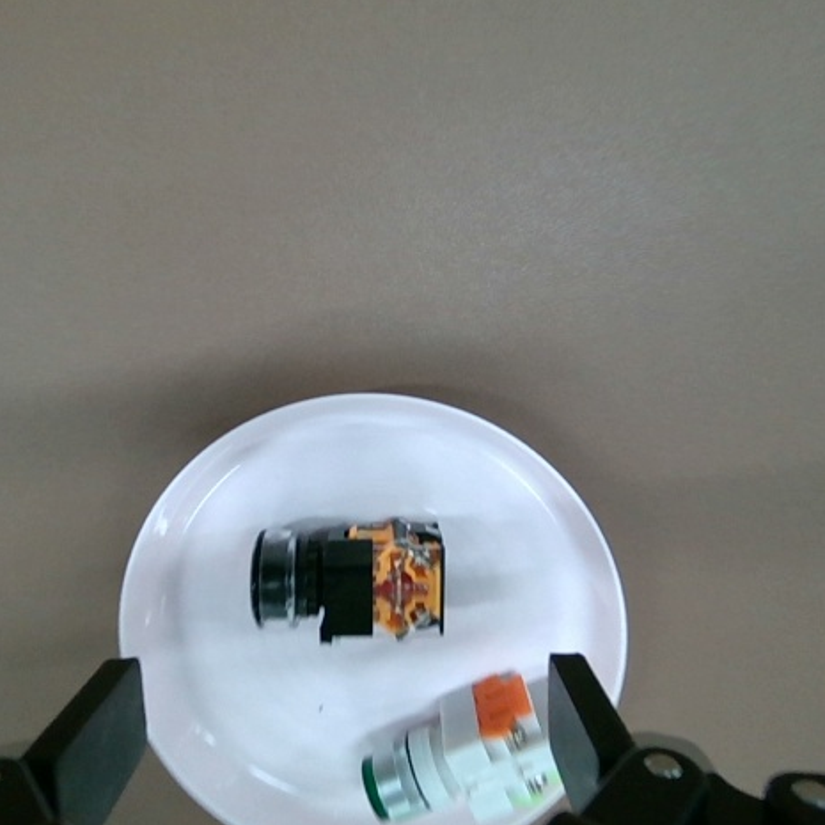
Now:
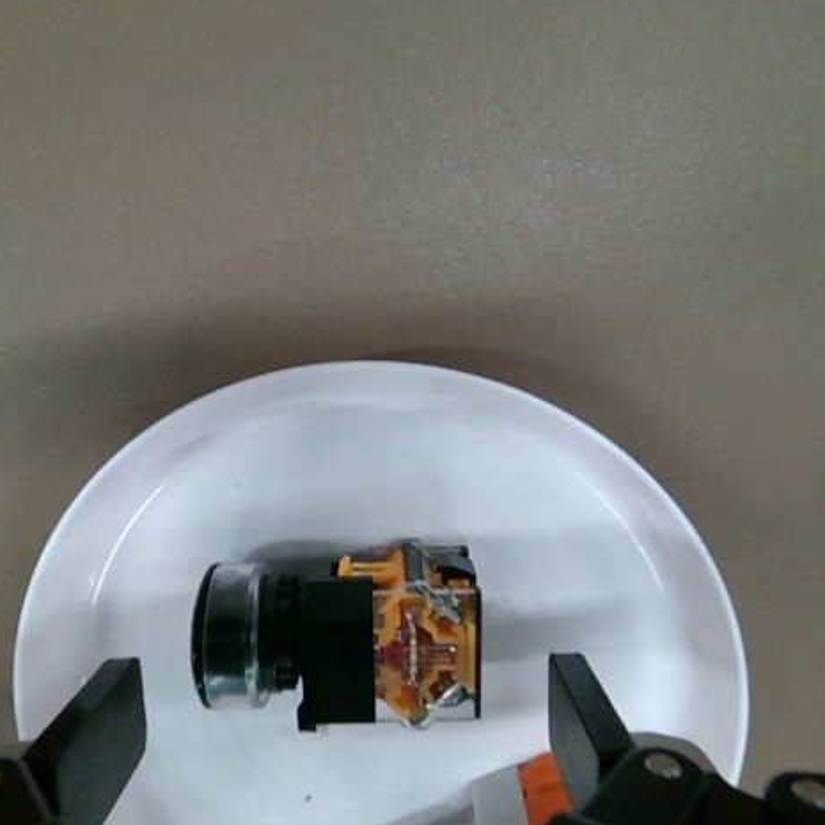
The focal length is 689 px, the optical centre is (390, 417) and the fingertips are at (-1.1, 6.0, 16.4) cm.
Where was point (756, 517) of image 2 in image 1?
[637, 506]
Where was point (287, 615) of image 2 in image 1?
[314, 563]
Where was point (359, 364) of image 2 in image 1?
[366, 395]
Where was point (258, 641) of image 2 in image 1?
[295, 581]
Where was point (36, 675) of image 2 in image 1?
[134, 611]
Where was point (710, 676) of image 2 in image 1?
[602, 614]
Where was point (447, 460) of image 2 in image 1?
[426, 463]
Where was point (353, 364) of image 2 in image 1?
[362, 395]
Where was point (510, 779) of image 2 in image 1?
[465, 692]
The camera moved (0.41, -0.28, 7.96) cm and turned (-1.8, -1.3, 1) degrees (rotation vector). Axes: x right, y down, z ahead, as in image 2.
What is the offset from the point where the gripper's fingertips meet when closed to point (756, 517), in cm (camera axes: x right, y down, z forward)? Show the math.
Match in image 1: (637, 506)
Lens distortion: small
Without the rotation = (637, 506) rotated by (1.8, 1.3, -1) degrees = (655, 480)
Parallax in x = 655 − 756 = -101 px
Pixels from centre = 655 − 390 = 265 px
Depth = (focal length × move right − pixels from centre × move ahead) ÷ parallax = (689 × 0.41 − 265 × 7.96) ÷ (-101) = (282.49 − 2109.4) ÷ (-101) = -1826.91 ÷ (-101) = 18.1 cm
Right of the camera = (x − centre x) × depth ÷ focal length = (756 − 390) × 18.1 ÷ 689 = 9.6 cm
Down from the camera = (y − centre y) × depth ÷ focal length = (517 − 417) × 18.1 ÷ 689 = 2.6 cm
Offset = (right, down, depth) − fingertips = (9.6, 2.6, 18.1) − (-1.1, 6.0, 16.4) = (10.7, -3.4, 1.7) cm
If I closed now, would that point be between the fingertips? no
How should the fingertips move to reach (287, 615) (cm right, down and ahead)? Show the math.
Match in image 1: (314, 563)
Lens distortion: small
Without the rotation = (314, 563) rotated by (1.8, 1.3, -1) degrees = (333, 541)
Parallax in y = 541 − 615 = -74 px
Pixels from centre = 541 − 417 = 124 px
Depth = (focal length × move down − pixels from centre × move ahead) ÷ parallax = (689 × (-0.28) − 124 × 7.96) ÷ (-74) = (-192.92 − 987.04) ÷ (-74) = -1179.96 ÷ (-74) = 15.9 cm
Right of the camera = (x − centre x) × depth ÷ focal length = (287 − 390) × 15.9 ÷ 689 = -2.4 cm
Down from the camera = (y − centre y) × depth ÷ focal length = (615 − 417) × 15.9 ÷ 689 = 4.6 cm
Offset = (right, down, depth) − fingertips = (-2.4, 4.6, 15.9) − (-1.1, 6.0, 16.4) = (-1.3, -1.4, -0.5) cm
If I closed now, would that point be between the fingertips? maybe
